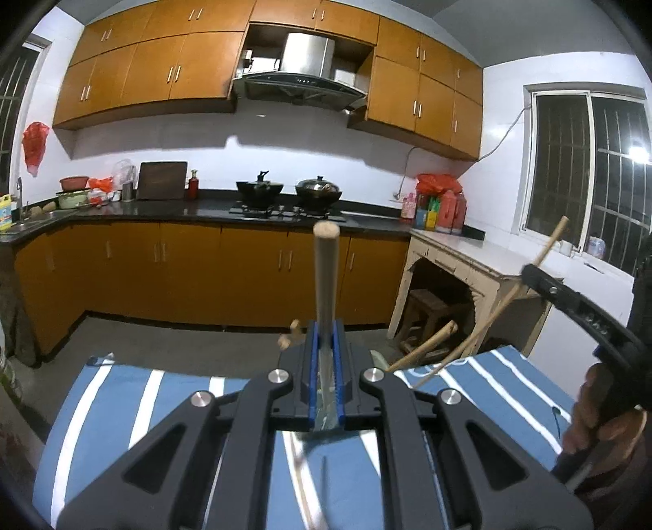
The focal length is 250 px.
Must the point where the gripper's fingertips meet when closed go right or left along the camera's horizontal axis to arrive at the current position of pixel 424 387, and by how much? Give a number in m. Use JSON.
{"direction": "right", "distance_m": 0.229}

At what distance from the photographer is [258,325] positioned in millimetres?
1587

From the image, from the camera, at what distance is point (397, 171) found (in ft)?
6.635

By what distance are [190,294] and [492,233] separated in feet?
7.420

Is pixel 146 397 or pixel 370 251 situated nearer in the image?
pixel 146 397

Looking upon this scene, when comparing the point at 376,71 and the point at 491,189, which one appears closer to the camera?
the point at 376,71

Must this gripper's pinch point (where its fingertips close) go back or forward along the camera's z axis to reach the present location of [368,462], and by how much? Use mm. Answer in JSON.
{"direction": "forward", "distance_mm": 179}

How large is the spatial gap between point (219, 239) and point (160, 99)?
105.7 centimetres

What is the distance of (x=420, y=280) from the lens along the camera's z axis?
166.7cm

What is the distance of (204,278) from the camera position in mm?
1375

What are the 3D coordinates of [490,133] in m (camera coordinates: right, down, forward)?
(1.428, -1.149, 1.588)

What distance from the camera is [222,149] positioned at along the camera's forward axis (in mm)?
1630

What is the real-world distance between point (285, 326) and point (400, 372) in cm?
119.6

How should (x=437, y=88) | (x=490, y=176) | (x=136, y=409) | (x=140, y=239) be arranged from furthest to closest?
(x=490, y=176)
(x=437, y=88)
(x=140, y=239)
(x=136, y=409)

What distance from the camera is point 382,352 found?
5.167 ft

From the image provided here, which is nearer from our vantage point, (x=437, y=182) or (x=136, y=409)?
(x=136, y=409)

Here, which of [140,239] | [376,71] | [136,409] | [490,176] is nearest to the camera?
[136,409]

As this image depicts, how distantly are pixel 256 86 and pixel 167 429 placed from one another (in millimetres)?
1765

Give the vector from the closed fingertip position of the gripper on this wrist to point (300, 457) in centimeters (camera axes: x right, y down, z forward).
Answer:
(-3.9, 26.7, 17.8)

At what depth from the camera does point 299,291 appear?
1.558 metres

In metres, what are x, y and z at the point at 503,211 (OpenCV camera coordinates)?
(1.403, -0.430, 1.574)

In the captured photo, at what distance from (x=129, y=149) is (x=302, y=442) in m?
2.244

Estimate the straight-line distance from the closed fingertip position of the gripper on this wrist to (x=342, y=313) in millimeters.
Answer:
1603

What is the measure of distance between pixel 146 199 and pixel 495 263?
2.300 metres

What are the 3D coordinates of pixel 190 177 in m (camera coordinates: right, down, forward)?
(-1.027, -0.677, 1.624)

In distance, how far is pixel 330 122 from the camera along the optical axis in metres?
1.757

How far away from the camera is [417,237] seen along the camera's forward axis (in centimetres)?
149.0
